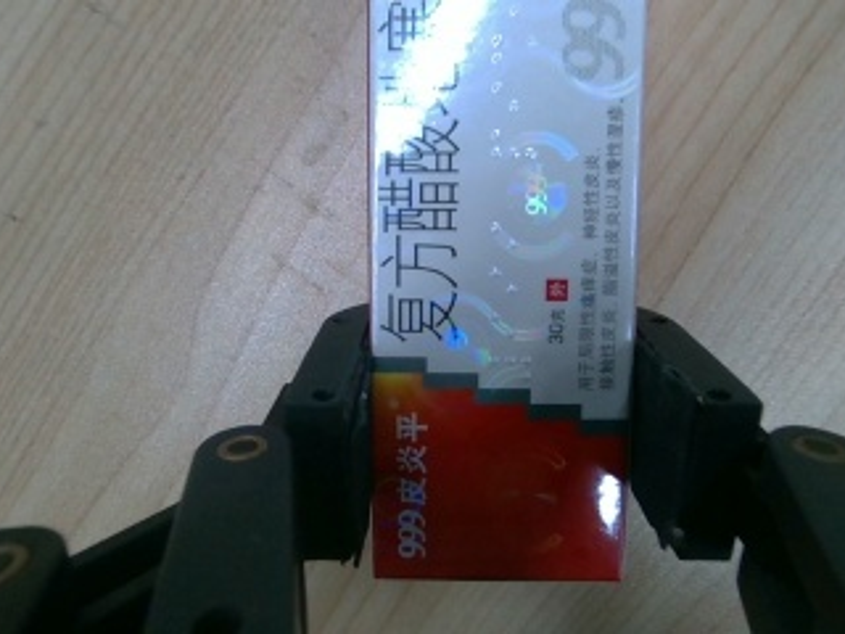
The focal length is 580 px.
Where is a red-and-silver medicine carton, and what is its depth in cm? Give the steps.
Location: (505, 80)
Opposite edges: (373, 290), (632, 290)
Apparent size = 632 − 373 = 259 px
Actual size ≈ 3.5 cm
Depth = focal length × actual size ÷ apparent size = 580 × 3.5 ÷ 259 = 7.8 cm
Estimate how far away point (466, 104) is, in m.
0.075
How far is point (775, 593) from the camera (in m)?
0.062
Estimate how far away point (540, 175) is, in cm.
7.5
